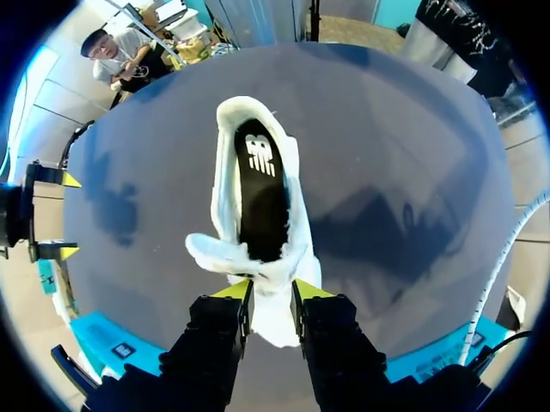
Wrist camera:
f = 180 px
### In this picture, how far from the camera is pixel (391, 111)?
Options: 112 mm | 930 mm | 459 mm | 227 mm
227 mm

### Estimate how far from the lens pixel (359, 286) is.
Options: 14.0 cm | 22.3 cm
22.3 cm

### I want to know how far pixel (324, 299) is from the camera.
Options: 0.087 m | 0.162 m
0.087 m

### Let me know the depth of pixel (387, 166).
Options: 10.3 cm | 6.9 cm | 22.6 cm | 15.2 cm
22.6 cm

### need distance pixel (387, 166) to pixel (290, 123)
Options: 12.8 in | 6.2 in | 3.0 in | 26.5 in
6.2 in

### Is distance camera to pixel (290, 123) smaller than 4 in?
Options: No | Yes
No

